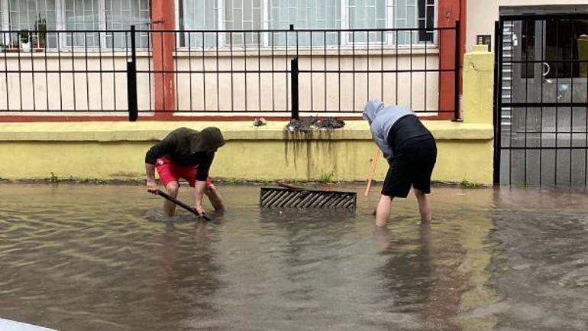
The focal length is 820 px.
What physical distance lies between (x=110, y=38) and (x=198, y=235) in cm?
617

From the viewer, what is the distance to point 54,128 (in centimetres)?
1085

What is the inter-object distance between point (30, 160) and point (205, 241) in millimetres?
4587

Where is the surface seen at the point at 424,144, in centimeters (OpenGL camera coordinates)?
(121, 20, -761)

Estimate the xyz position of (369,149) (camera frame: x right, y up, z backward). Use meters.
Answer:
(0.96, 0.20, -10.45)

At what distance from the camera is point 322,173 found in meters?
10.6

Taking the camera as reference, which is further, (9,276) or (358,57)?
(358,57)

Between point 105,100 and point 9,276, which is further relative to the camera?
point 105,100

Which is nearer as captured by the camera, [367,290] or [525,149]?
[367,290]

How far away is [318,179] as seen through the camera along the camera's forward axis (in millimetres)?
10578

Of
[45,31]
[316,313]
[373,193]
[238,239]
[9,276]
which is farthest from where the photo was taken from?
[45,31]

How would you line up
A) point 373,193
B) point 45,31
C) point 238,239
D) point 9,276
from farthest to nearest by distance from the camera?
point 45,31 > point 373,193 > point 238,239 > point 9,276

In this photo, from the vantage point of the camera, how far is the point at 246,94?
1200 cm

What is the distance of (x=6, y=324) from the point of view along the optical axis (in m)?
2.64

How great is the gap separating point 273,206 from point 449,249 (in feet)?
8.47

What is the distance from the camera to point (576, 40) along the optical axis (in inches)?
485

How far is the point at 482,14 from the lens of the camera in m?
12.7

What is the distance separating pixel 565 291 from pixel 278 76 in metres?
7.29

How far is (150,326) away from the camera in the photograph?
4855 mm

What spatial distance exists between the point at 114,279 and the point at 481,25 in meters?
8.50

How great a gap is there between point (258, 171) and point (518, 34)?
16.1 ft

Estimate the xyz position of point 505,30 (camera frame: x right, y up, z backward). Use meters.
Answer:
(3.34, 2.12, -12.95)

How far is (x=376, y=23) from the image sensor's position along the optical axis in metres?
12.4
